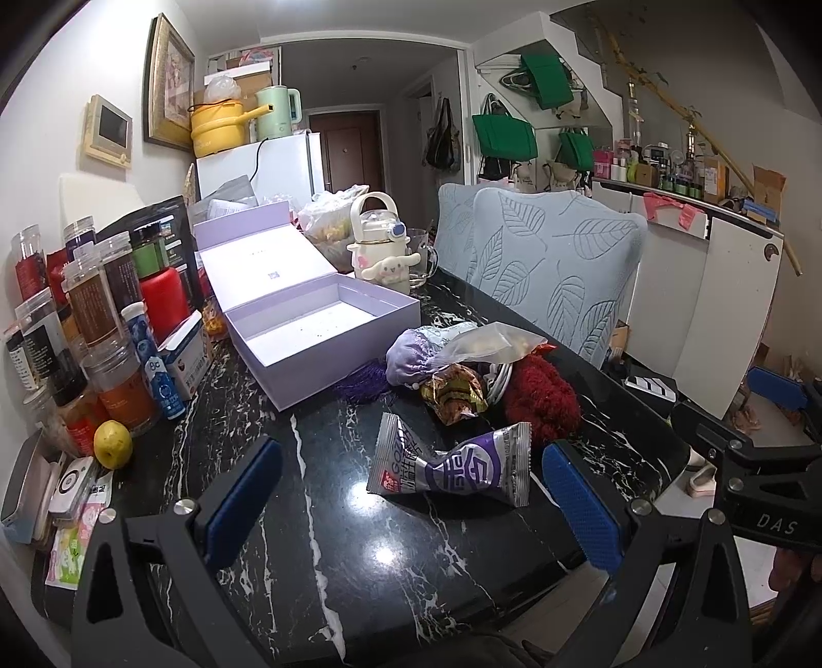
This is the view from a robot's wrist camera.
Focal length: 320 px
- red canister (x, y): 165,303
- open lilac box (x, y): 314,329
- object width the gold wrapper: 48 mm
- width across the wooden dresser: wooden dresser not found
